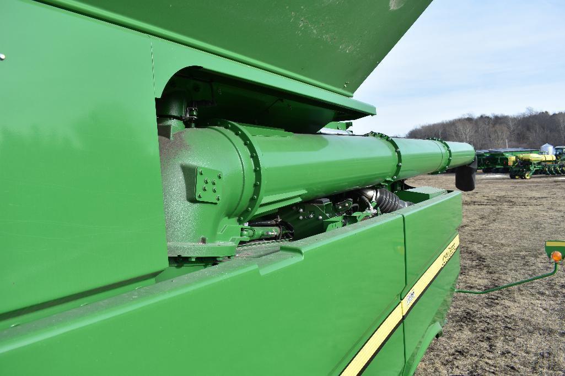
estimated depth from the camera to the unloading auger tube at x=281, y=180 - 4.23 meters
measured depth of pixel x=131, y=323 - 2.40 meters
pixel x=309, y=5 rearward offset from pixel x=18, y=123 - 1.73 meters
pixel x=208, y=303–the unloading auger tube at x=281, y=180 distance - 1.74 meters
